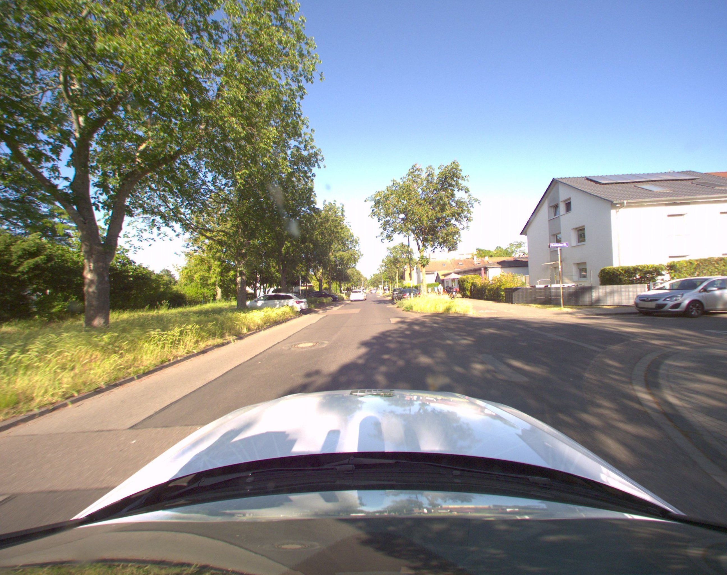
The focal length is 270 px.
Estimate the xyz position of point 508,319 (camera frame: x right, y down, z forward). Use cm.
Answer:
(574, 135, 1114)

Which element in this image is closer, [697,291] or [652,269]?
[697,291]

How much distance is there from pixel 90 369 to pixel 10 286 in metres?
14.8

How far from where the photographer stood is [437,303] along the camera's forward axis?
15382mm

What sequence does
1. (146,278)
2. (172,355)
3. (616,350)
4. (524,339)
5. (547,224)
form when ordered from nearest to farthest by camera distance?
(616,350), (172,355), (524,339), (146,278), (547,224)

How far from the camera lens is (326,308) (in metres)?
24.0

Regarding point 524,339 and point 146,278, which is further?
point 146,278

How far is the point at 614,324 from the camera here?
894 cm

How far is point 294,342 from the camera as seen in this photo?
26.5 ft

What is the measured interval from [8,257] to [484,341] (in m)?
20.6

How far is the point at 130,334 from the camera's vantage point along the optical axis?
20.7 feet

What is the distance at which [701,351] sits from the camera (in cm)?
566

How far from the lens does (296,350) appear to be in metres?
6.92

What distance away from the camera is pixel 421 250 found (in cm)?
1889

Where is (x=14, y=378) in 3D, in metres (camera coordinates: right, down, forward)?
(-5.96, 1.53, 4.58)

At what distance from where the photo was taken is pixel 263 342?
845cm

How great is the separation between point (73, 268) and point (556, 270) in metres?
34.4

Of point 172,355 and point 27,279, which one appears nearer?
point 172,355

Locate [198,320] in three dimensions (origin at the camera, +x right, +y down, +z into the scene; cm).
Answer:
(-623, 123, 995)

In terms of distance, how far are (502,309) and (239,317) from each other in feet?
42.8

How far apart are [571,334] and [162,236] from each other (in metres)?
21.2

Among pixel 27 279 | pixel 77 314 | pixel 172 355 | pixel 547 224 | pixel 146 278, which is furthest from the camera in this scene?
pixel 547 224

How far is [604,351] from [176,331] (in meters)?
10.2
